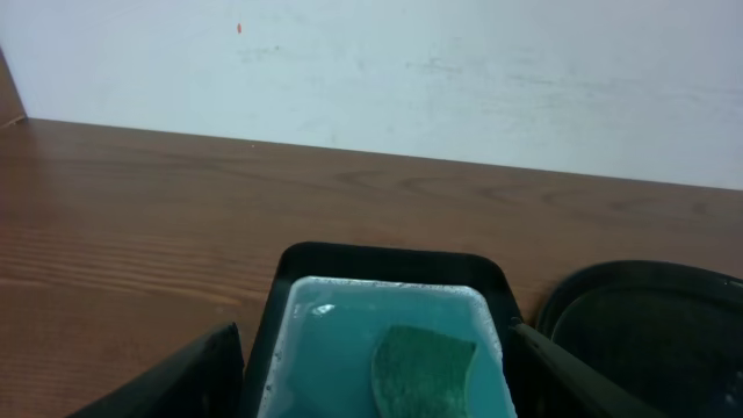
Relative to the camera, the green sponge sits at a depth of 25 cm.
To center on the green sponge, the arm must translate right.
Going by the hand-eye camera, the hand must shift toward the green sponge down.
